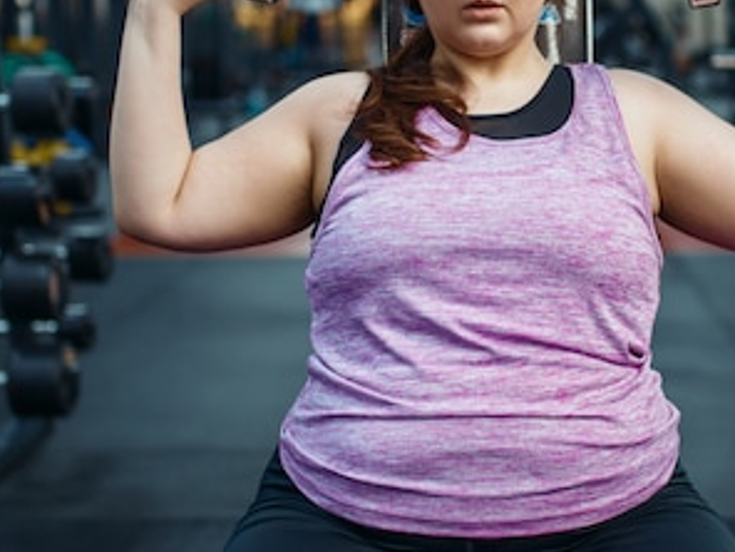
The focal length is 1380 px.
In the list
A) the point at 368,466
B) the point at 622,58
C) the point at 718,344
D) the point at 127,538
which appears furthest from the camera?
the point at 622,58

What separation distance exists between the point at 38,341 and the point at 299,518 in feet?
5.25

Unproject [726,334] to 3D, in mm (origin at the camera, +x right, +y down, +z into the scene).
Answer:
(1029, 168, 3906)

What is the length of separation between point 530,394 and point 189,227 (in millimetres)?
376

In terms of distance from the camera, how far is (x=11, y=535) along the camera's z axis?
2.52 m

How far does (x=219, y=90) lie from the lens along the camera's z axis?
1003 centimetres

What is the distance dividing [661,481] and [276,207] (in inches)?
17.3

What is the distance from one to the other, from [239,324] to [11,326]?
4.99 feet

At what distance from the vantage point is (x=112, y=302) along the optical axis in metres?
4.54

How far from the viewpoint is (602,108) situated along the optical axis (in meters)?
1.26

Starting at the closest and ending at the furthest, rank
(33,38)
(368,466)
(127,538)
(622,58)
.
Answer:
(368,466), (127,538), (33,38), (622,58)

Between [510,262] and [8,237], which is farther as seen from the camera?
[8,237]

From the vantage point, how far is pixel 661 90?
51.2 inches

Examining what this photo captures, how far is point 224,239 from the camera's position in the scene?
1.33 metres

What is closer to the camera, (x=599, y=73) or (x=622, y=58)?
(x=599, y=73)

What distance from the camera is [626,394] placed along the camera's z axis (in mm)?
1180

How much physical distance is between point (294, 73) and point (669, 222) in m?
12.4

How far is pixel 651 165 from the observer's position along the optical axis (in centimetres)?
126

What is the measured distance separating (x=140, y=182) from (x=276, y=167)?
126 millimetres

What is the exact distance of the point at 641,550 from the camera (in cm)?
112

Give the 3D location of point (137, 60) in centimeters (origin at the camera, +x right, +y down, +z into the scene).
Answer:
(-21, -20, 129)

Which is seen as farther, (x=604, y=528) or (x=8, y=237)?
(x=8, y=237)

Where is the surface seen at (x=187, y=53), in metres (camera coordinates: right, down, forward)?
(-1.24, -1.54, 9.59)
